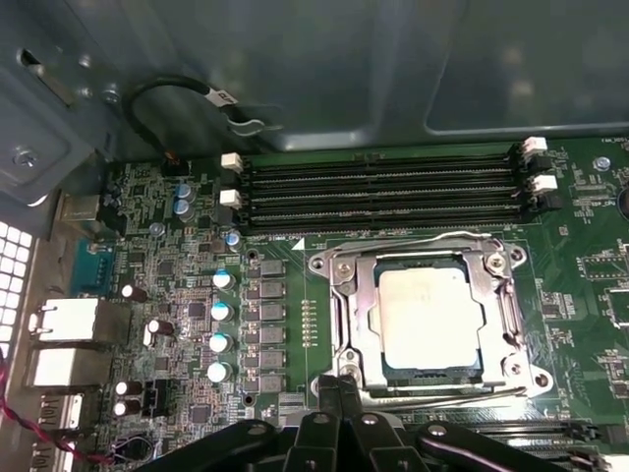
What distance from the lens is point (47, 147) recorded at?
140 mm

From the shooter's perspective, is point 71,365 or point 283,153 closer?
point 71,365

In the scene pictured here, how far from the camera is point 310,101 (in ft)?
0.582

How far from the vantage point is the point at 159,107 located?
0.171m

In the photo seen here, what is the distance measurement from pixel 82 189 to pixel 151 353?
0.279 ft

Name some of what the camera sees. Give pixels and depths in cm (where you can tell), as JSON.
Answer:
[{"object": "thin wire lever", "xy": [443, 397]}, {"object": "cover", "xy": [360, 306], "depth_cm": 17.3}, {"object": "cpu", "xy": [429, 316], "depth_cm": 16.9}]

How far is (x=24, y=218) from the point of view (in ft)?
0.510

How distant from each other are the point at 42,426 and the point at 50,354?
31mm

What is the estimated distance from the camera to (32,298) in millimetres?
156

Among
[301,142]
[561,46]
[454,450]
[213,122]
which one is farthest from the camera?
[301,142]

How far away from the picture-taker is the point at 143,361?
17.7cm

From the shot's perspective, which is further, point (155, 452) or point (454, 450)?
point (155, 452)

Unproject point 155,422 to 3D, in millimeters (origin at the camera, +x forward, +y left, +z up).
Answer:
(169, 70, -80)

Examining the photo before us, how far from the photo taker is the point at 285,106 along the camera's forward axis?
18.1 centimetres

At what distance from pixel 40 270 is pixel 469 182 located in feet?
0.655

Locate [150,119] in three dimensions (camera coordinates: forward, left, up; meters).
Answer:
(0.177, 0.075, 0.055)

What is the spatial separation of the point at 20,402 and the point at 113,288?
58mm

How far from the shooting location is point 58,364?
0.151 m
